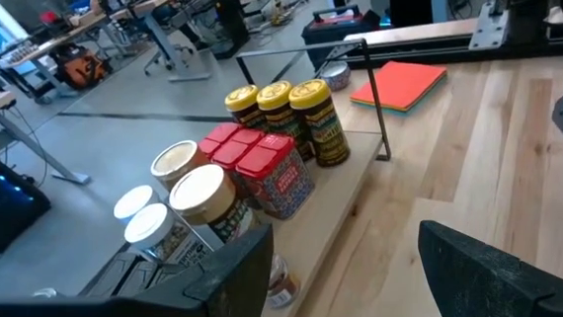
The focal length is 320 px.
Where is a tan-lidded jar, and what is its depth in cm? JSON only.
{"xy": [180, 158], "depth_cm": 35.1}
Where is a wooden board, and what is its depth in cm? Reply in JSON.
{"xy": [305, 233], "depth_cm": 36.5}
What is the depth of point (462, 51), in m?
0.571
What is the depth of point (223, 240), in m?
0.315
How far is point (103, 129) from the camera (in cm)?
341.5
